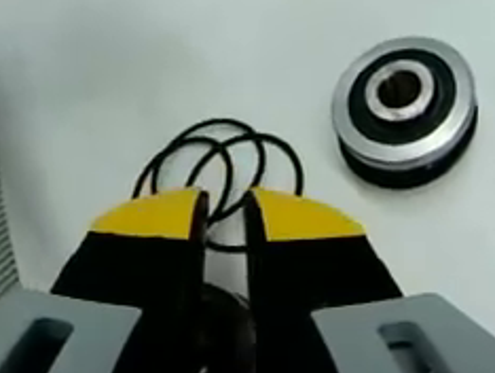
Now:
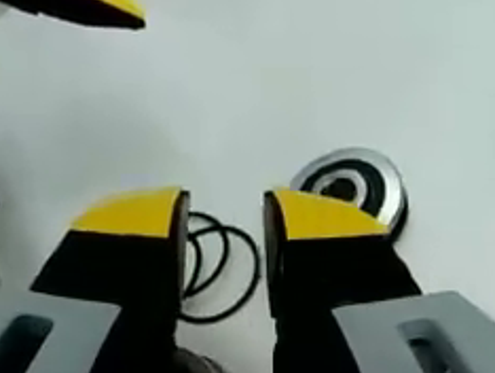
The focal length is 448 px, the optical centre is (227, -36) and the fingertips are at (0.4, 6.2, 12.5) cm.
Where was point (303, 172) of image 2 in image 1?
[353, 68]
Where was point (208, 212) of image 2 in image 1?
[239, 119]
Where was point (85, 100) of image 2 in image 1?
[92, 3]
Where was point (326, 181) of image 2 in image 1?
[385, 74]
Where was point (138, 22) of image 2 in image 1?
out of view
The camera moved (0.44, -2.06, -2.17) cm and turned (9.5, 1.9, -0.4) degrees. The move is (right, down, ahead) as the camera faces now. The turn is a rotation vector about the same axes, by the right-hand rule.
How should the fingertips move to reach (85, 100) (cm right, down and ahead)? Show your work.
Same point in image 1: (92, 3)
Lens distortion: too large to triangulate
Estimated depth ~ 28.4 cm
Right of the camera ~ -9.6 cm
Down from the camera ~ 9.2 cm
From the fingertips = (right, down, depth) - fingertips = (-9.6, 9.2, 28.4) - (0.4, 6.2, 12.5) = (-10.0, 3.0, 15.9) cm
Between the fingers? no
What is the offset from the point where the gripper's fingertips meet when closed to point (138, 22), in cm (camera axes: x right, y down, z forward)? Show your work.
Same point in image 1: out of view, so can't triangulate
Estimated depth ~ 19.4 cm
Right of the camera = (x - centre x) * depth / focal length = (138 - 227) * 19.4 / 448 = -3.9 cm
Down from the camera = (y - centre y) * depth / focal length = (22 - (-36)) * 19.4 / 448 = 2.5 cm
From the fingertips = (right, down, depth) - fingertips = (-3.9, 2.5, 19.4) - (0.4, 6.2, 12.5) = (-4.3, -3.7, 6.9) cm
Between the fingers? no
